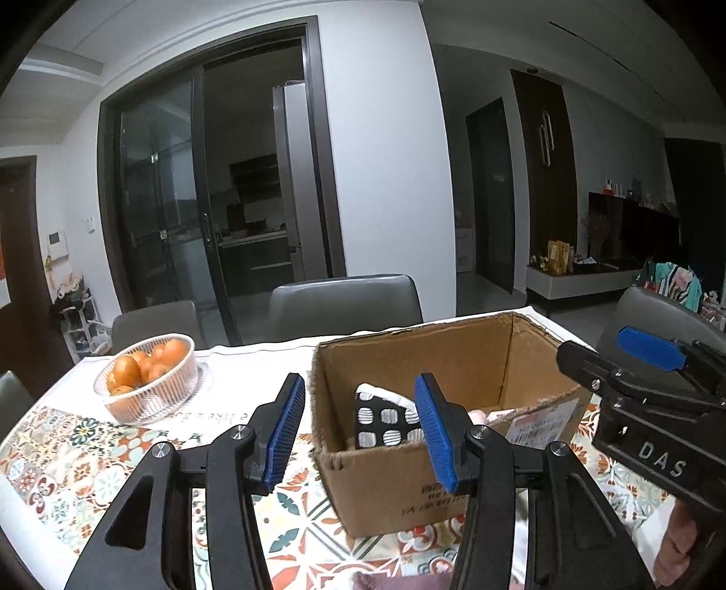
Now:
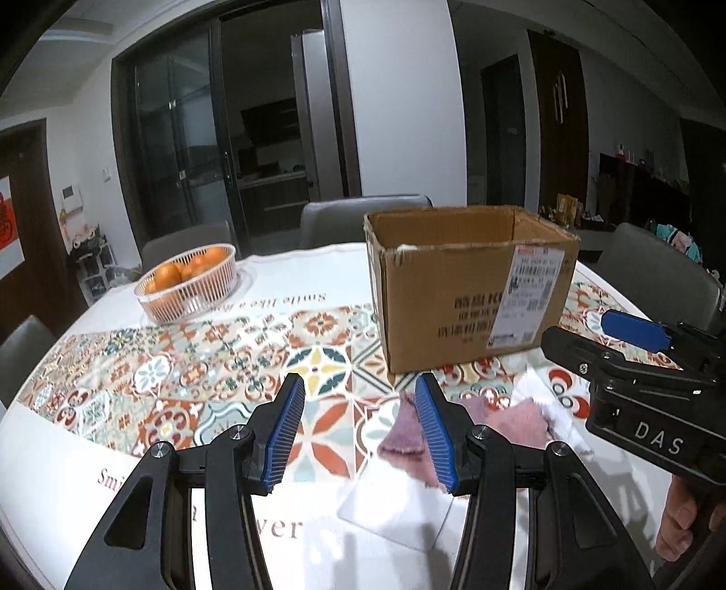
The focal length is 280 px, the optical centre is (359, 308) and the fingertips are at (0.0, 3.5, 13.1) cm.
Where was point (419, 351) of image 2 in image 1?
[381, 521]
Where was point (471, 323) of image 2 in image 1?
[446, 497]
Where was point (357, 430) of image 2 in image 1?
out of view
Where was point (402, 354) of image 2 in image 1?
[360, 526]
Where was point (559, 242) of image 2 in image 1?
[571, 393]
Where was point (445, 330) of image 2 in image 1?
[412, 508]
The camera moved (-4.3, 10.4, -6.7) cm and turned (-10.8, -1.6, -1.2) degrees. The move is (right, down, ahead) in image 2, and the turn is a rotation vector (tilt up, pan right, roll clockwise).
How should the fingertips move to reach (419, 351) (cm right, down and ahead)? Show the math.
Same point in image 1: (381, 521)
Lens distortion: too large to triangulate
Estimated depth ≈ 28.9 cm
Right of the camera ≈ 6.4 cm
Down from the camera ≈ 4.5 cm
From the fingertips = (right, down, depth) − fingertips = (6.4, 4.5, 28.9) − (0.0, 3.5, 13.1) = (6.4, 1.0, 15.8) cm
Between the fingers? no
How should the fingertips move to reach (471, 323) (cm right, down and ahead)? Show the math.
Same point in image 1: (446, 497)
Lens distortion: too large to triangulate
Estimated depth ≈ 27.3 cm
Right of the camera ≈ 11.6 cm
Down from the camera ≈ 1.5 cm
From the fingertips = (right, down, depth) − fingertips = (11.6, 1.5, 27.3) − (0.0, 3.5, 13.1) = (11.6, -2.0, 14.2) cm
Between the fingers? no
